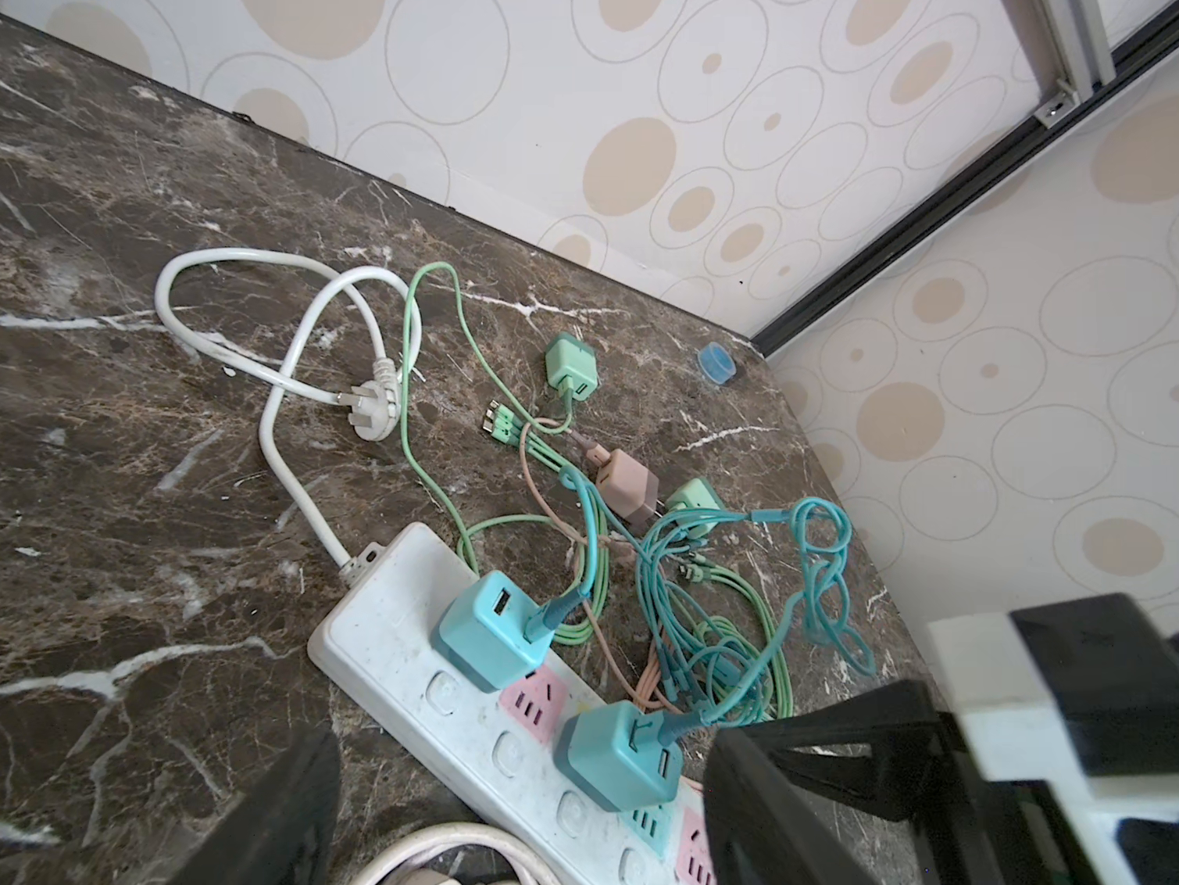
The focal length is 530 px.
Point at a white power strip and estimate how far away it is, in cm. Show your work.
Pixel: (476, 742)
Edge pixels: (479, 815), (594, 693)
Span in the image = sqrt((594 - 479)^2 + (815 - 693)^2) = 168 px
Physical span: about 8.1 cm
Distance = focal length * physical span / span in the image = 530 * 8.1 / 168 = 25.6 cm
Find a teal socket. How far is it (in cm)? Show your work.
Pixel: (570, 357)
Edge pixels: (546, 352), (598, 381)
Span in the image = sqrt((598 - 546)^2 + (381 - 352)^2) = 60 px
Physical span: about 5.0 cm
Distance = focal length * physical span / span in the image = 530 * 5.0 / 60 = 44.2 cm
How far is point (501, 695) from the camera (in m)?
0.259
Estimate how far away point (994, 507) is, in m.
0.647
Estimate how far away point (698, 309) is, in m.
0.789
